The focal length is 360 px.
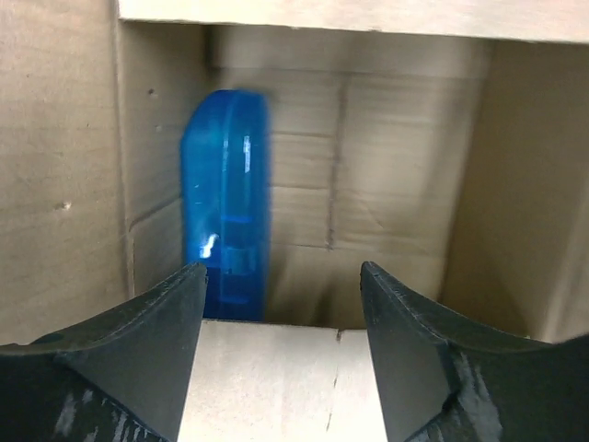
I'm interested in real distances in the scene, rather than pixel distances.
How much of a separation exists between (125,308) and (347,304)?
194mm

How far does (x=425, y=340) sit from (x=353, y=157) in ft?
0.579

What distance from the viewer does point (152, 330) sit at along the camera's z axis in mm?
94

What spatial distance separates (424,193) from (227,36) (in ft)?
0.532

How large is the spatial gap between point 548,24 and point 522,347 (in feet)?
0.387

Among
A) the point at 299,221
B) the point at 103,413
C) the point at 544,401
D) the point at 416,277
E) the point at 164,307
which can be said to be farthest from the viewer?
the point at 416,277

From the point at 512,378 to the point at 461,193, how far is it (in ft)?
0.724

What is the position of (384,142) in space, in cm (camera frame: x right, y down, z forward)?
(5.7, -5.3, 23.7)

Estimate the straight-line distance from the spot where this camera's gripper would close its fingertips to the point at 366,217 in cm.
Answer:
11.8

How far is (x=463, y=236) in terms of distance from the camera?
9.50 inches

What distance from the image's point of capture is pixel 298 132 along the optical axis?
0.744 feet

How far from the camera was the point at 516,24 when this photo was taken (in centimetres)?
12.1

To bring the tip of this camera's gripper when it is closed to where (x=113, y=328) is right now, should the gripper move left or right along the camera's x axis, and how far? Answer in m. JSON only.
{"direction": "left", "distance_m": 0.037}

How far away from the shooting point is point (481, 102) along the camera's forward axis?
23.5 centimetres

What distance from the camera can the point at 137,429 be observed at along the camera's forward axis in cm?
8.5

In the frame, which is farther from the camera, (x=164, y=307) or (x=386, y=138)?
(x=386, y=138)

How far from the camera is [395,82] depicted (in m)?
0.227

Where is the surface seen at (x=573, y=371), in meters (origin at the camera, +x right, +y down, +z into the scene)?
(0.030, 0.016, 0.039)

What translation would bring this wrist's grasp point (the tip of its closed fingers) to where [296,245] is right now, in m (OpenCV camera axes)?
(0.006, -0.004, 0.100)

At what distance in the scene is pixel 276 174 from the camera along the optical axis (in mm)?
232

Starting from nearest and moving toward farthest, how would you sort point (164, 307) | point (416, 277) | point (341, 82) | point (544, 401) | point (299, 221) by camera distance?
point (544, 401), point (164, 307), point (341, 82), point (299, 221), point (416, 277)

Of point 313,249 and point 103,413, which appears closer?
point 103,413

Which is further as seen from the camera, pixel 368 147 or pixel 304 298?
pixel 304 298

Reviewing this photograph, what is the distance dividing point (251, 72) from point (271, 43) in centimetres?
2.0

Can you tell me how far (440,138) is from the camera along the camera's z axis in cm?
24.3

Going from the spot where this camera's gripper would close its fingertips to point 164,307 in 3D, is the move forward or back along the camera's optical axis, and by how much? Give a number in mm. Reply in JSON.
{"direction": "back", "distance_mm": 47}

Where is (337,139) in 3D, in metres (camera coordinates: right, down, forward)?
(0.026, -0.053, 0.232)
